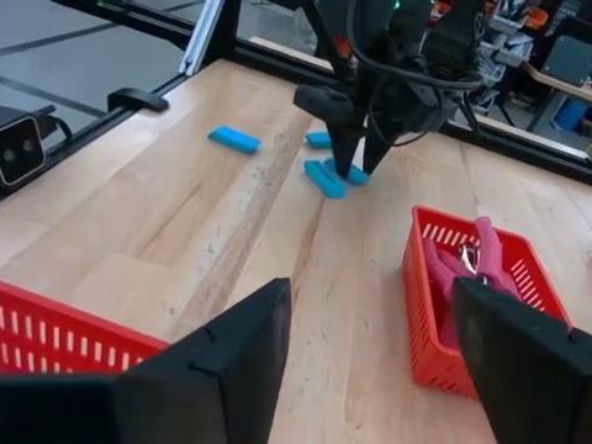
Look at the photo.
| point (427, 316)-to-point (287, 274) depth gap | 0.077 m |
| camera range to point (505, 115) | 3.068 m |
| Distance (point (517, 201), point (427, 316)) | 0.369 m |
| deeper of point (62, 308) and point (521, 77) | point (521, 77) |
